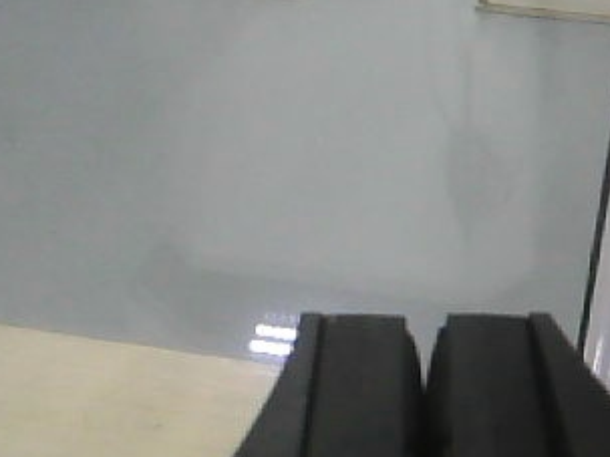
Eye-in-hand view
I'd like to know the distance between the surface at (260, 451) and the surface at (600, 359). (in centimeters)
approx. 53.4 cm
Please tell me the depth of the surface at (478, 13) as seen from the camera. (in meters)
approx. 0.516 m
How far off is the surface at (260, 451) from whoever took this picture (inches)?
approx. 3.7 in
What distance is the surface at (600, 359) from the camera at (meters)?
approx. 0.593 m
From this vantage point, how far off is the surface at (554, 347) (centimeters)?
approx. 10.8 cm
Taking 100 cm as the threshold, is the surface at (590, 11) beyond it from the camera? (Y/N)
N
